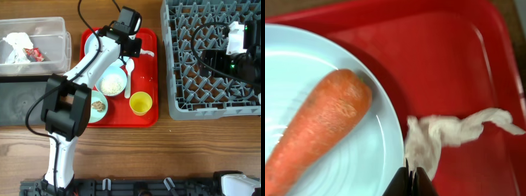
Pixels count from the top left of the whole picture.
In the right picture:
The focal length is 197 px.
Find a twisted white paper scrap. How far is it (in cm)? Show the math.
Position in the image: (449, 133)
Endpoints: (405, 156), (499, 108)
Apparent size = √((499 - 405)² + (156 - 108)²) = 106 px
Physical size ≈ 8.5 cm
Depth = focal length × physical size / apparent size = 197 × 8.5 / 106 = 15.8 cm
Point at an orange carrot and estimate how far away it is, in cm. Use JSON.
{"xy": [310, 137], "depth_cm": 12.0}
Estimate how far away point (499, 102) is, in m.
0.16
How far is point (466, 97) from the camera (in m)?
0.16
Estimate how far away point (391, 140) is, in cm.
14.9
